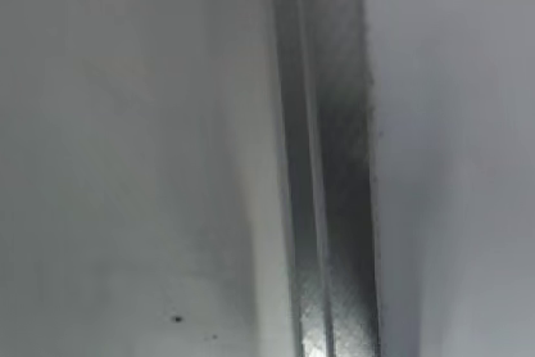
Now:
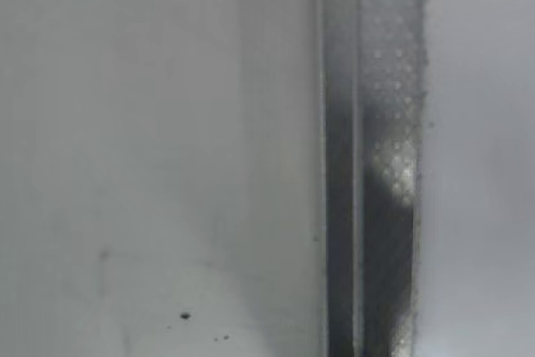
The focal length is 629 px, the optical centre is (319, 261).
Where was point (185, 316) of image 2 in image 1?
[177, 319]
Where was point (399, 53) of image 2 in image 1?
[353, 72]
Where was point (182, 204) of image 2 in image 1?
[169, 217]
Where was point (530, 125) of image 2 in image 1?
[476, 130]
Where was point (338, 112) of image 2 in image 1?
[302, 127]
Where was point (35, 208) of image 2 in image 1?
[39, 227]
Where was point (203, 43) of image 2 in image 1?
[179, 73]
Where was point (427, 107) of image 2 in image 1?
[382, 119]
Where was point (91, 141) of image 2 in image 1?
[86, 165]
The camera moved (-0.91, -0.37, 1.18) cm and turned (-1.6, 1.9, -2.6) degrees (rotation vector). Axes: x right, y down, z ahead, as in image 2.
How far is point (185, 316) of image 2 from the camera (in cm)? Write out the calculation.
Match in image 1: (177, 319)
Lens distortion: small
With the camera's turn undone = (177, 319) rotated by (1.6, -1.9, 2.6) degrees = (153, 295)
Shift in x = 153 - 185 = -32 px
Pixels from centre = 153 - 319 = -166 px
Depth = (focal length · move right - pixels from centre · move ahead) / shift = (629 · (-0.91) - (-166) · 1.18) / (-32) = (-572.39 - (-195.88)) / (-32) = -376.51 / (-32) = 11.8 cm
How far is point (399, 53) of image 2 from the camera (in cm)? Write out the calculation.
Match in image 1: (353, 72)
Lens distortion: small
With the camera's turn undone = (353, 72) rotated by (1.6, -1.9, 2.6) degrees = (341, 54)
Shift in x = 341 - 399 = -58 px
Pixels from centre = 341 - 319 = 22 px
Depth = (focal length · move right - pixels from centre · move ahead) / shift = (629 · (-0.91) - 22 · 1.18) / (-58) = (-572.39 - 25.96) / (-58) = -598.35 / (-58) = 10.3 cm
